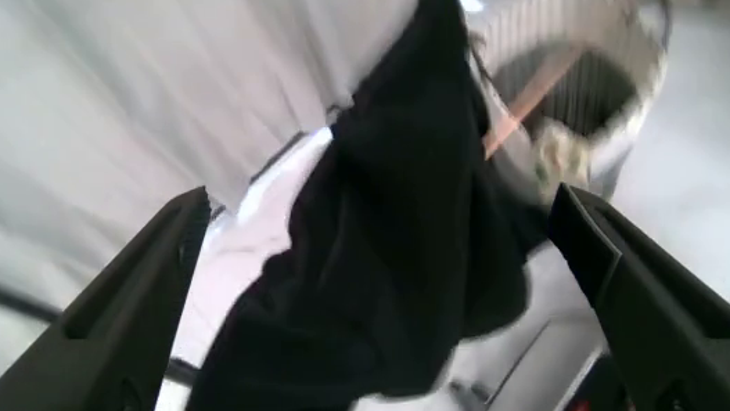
### i need the depth for the spot at pixel [244, 28]
4.2 ft

### i need the depth for the spot at pixel [86, 249]
4.0 ft

### i need the depth for the spot at pixel [159, 18]
3.7 ft

